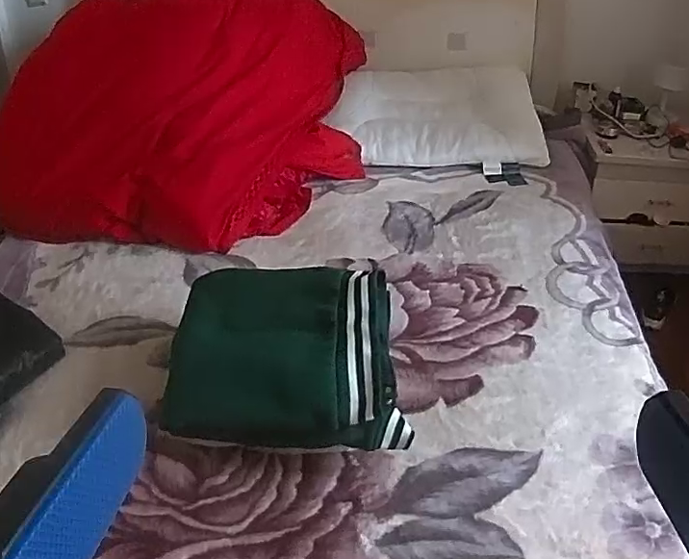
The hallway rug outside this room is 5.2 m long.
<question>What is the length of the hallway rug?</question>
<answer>The hallway rug is 5.2 m long.</answer>
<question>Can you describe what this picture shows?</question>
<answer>A folded green garment with white stripes lies on a floral bedspread, with a bunched red cover and a white pillow behind it and a cluttered nightstand to the right.</answer>
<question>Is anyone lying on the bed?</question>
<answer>No, nobody is.</answer>
<question>i need the depth for the cluttered nightstand at (664, 187)
(Unit: centimeters) Just the number.</question>
<answer>110.9</answer>
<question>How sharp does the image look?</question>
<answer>Somewhat soft and slightly grainy.</answer>
